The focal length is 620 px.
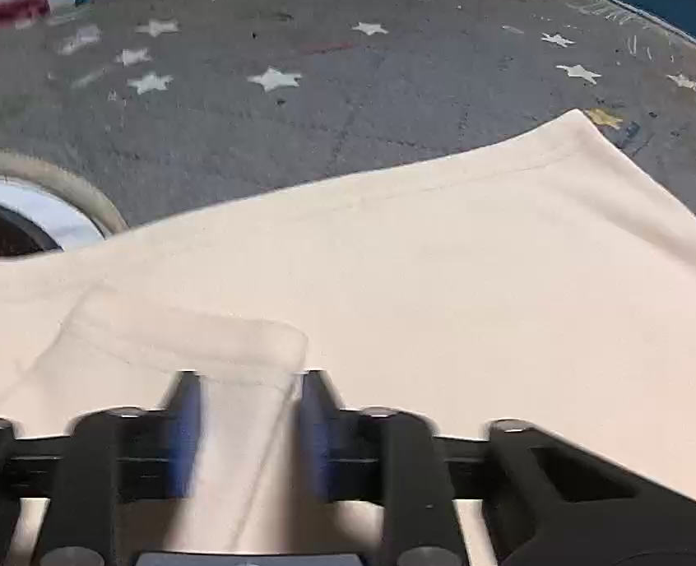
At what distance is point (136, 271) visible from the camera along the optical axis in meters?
0.232

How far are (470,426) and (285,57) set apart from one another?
32.2 centimetres

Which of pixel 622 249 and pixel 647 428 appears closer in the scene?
pixel 647 428

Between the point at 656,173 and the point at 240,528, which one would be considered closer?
the point at 240,528

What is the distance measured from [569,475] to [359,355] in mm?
128

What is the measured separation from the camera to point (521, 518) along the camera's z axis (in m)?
0.077

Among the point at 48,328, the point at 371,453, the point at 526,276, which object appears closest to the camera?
the point at 371,453

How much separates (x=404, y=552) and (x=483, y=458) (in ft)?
0.114

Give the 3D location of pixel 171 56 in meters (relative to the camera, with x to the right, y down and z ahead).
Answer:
(-0.127, -0.166, 0.414)

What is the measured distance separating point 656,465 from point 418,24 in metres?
0.437

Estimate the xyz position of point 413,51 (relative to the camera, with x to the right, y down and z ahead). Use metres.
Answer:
(0.055, -0.179, 0.454)

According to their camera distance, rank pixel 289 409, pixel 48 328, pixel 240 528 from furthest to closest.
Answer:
pixel 48 328
pixel 289 409
pixel 240 528

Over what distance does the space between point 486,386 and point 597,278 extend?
0.275ft

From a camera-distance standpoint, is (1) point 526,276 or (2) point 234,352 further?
(1) point 526,276

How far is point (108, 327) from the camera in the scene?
0.658 feet

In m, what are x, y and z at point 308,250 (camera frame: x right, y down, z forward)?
(-0.016, -0.013, 0.252)

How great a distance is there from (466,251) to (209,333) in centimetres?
11.8

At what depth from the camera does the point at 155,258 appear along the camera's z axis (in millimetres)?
238

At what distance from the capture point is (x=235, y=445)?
6.48 inches

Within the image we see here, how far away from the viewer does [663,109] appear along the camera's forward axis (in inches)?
16.72

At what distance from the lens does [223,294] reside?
0.740ft

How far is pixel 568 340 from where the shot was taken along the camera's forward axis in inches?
8.85

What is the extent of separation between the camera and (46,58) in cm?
40.7
